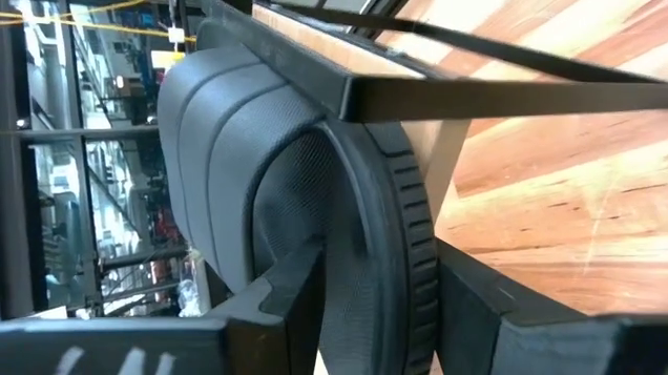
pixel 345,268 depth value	9.5 centimeters
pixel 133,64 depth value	347.8 centimeters
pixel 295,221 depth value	10.5 centimeters
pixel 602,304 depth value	19.9 centimeters
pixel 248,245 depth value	10.5 centimeters
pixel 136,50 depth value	348.2 centimeters
